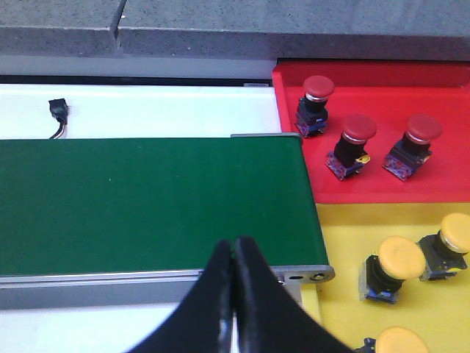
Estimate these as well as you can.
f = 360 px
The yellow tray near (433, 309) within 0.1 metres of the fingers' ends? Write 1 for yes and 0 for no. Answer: 0
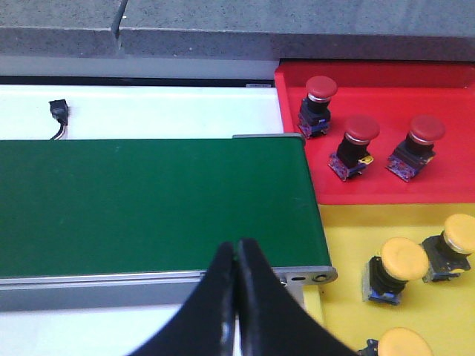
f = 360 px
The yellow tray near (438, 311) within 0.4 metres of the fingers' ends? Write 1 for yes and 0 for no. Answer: 1
